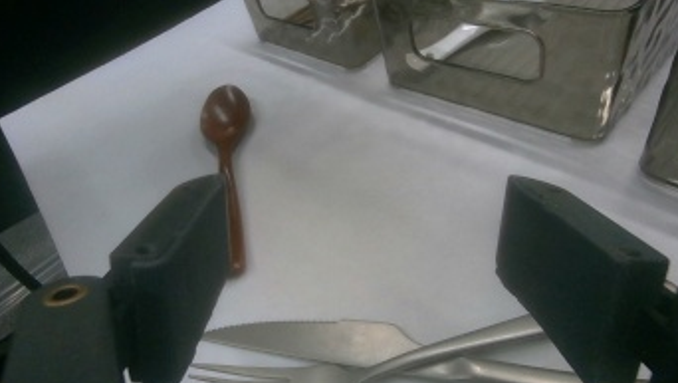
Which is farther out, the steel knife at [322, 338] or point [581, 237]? the steel knife at [322, 338]
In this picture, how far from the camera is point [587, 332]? approx. 3.0 inches
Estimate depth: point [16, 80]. approx. 40.9 inches
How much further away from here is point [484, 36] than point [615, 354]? approx. 9.6 inches
